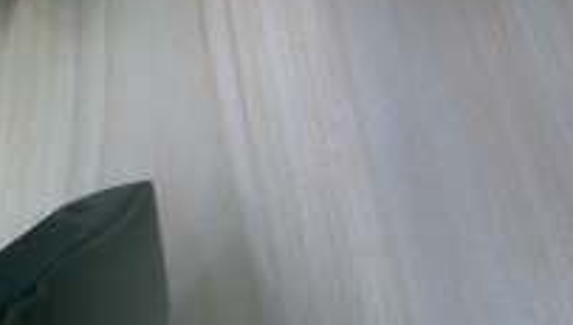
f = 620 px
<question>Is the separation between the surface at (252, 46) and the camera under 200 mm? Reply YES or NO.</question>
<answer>YES.</answer>
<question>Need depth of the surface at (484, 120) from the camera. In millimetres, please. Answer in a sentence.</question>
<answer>The camera is separated from the surface at (484, 120) by 107 mm.</answer>
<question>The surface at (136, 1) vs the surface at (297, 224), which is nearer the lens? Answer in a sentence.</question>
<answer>Of the surface at (297, 224) and the surface at (136, 1), the one nearer the lens is the surface at (297, 224).</answer>
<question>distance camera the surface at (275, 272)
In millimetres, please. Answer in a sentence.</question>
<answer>The camera sees the surface at (275, 272) at a depth of 101 mm.</answer>
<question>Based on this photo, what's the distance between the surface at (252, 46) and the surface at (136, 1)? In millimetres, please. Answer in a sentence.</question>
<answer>The Euclidean distance from the surface at (252, 46) to the surface at (136, 1) measures 28 mm.</answer>
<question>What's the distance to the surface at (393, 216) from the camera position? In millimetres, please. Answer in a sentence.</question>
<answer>Measured from the camera, the surface at (393, 216) is 102 mm away.</answer>
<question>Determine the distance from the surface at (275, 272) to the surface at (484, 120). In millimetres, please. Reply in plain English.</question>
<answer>Straight-line distance, the surface at (275, 272) to the surface at (484, 120): 46 mm.</answer>
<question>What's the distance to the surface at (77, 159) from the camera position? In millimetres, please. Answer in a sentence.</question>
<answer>The surface at (77, 159) appears at a camera distance of 118 mm.</answer>
